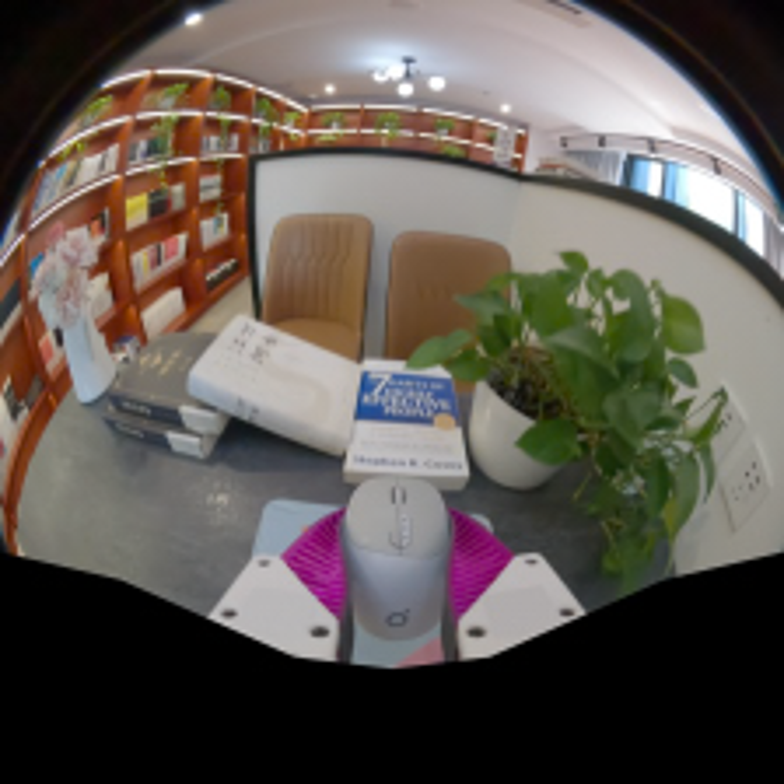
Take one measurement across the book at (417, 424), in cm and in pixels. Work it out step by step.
True span ≈ 13.3 cm
Endpoints: (355, 420), (459, 428)
Span in pixels = √((459 - 355)² + (428 - 420)²) = 104 px
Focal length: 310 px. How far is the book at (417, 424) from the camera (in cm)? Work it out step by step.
Depth = focal length · true span / span in pixels = 310 · 13.3 / 104 = 39.6 cm
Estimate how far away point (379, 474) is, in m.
0.325
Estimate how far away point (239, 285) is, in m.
2.640
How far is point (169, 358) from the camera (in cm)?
37.7
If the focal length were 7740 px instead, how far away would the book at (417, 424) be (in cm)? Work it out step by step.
Depth = focal length · true span / span in pixels = 7740 · 13.3 / 104 = 989.8 cm
